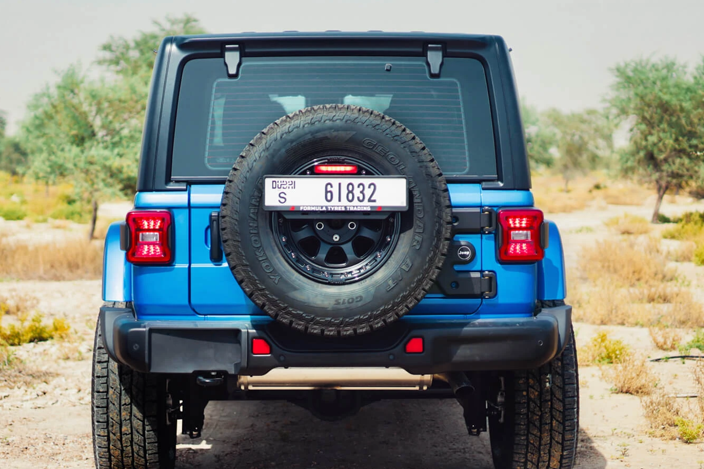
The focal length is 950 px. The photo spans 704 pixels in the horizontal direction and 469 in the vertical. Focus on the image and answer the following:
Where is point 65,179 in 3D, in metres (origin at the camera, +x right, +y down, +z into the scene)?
(-7.20, -1.38, 23.73)

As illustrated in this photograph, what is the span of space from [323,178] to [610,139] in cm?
5731

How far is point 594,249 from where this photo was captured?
776 inches

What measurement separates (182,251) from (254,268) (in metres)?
0.50

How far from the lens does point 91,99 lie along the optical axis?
22.8m

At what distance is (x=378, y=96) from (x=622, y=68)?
28.2 m

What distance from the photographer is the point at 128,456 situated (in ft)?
16.1

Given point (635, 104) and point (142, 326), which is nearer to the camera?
point (142, 326)

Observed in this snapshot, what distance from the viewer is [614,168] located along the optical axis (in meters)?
34.4

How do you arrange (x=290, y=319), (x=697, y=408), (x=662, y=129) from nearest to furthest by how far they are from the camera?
1. (x=290, y=319)
2. (x=697, y=408)
3. (x=662, y=129)

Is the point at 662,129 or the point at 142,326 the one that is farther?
the point at 662,129

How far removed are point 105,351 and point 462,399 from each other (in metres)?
1.91

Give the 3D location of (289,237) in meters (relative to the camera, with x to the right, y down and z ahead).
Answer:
(-0.27, 0.01, 4.16)

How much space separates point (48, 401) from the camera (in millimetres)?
7921

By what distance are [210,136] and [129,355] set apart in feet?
3.60

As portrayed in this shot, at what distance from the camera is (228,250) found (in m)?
4.09

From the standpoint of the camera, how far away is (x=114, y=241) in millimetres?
4773

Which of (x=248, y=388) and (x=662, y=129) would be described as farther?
(x=662, y=129)

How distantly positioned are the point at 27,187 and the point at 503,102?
61.1 metres

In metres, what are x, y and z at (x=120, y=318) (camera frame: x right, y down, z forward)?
(-1.08, 0.39, 4.44)

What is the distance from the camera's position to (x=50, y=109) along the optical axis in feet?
77.0

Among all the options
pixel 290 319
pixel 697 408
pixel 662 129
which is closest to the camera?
pixel 290 319

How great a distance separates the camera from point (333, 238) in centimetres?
418
